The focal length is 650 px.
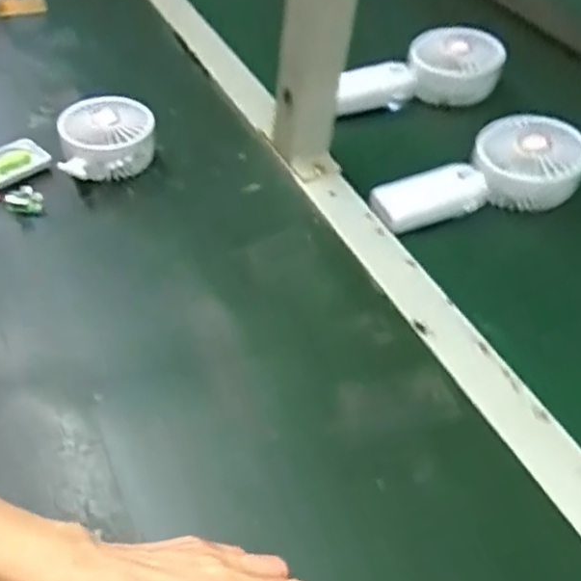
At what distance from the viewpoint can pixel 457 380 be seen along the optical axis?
0.49m

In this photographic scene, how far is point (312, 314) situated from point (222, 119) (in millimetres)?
294

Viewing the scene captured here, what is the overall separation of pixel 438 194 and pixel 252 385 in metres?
0.26

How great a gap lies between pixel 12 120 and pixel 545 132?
1.652ft

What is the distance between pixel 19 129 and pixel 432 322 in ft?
1.46

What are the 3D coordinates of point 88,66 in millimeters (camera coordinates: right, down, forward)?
(-242, -251, 778)

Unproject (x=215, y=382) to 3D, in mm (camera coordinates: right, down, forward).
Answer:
(-61, 72, 489)

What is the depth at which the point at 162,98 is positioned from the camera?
758 mm

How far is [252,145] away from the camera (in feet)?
2.27

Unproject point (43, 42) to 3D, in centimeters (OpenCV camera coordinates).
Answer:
(-30.3, -28.9, 79.9)

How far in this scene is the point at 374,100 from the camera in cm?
75.1

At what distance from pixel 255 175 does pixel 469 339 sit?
0.26 metres

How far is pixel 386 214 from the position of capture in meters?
0.62

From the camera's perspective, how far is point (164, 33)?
830mm

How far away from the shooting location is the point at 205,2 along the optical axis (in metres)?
1.04

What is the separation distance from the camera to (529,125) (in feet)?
2.20

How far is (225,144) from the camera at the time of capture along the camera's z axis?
2.283ft

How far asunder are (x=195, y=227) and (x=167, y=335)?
0.390 ft
